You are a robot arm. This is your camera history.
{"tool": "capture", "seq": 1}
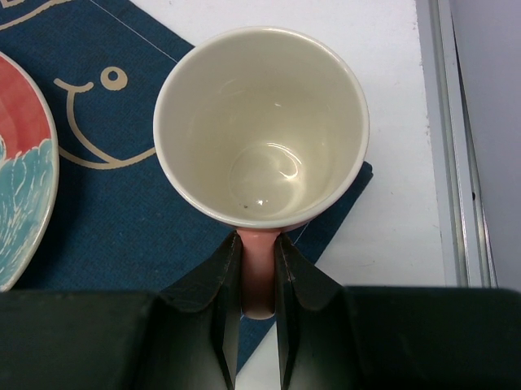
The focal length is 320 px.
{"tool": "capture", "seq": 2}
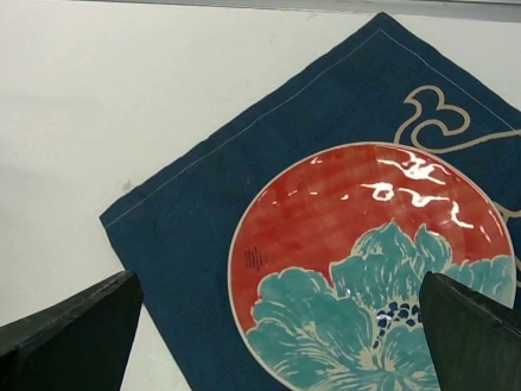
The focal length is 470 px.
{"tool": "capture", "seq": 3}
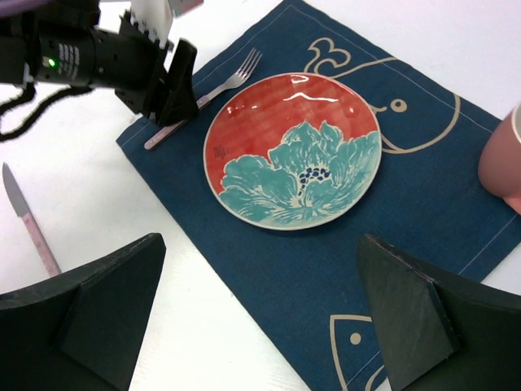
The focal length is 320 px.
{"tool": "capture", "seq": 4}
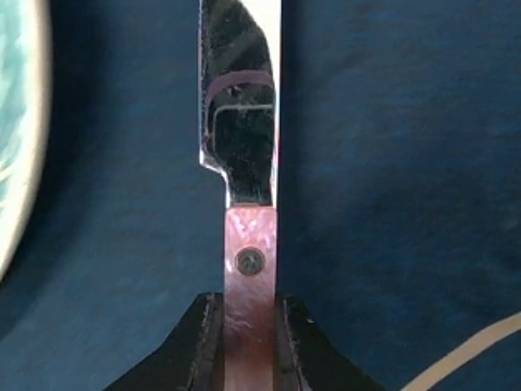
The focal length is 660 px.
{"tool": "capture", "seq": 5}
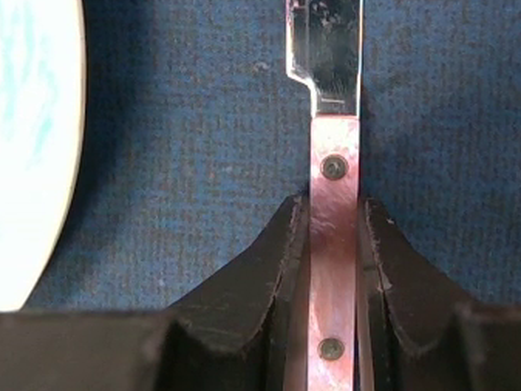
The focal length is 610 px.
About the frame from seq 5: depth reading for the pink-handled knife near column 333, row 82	0.139 m
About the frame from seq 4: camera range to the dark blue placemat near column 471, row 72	0.148 m
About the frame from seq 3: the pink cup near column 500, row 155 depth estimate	0.296 m
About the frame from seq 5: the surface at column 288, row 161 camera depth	0.148 m
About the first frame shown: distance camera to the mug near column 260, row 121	0.163 m
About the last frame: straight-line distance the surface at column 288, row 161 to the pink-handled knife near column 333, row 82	0.022 m
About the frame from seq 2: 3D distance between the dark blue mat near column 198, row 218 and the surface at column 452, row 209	0.221 m
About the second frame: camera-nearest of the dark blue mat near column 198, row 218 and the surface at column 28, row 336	The surface at column 28, row 336
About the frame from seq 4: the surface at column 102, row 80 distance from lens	0.163 m
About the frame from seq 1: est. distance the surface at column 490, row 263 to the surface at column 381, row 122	0.129 m
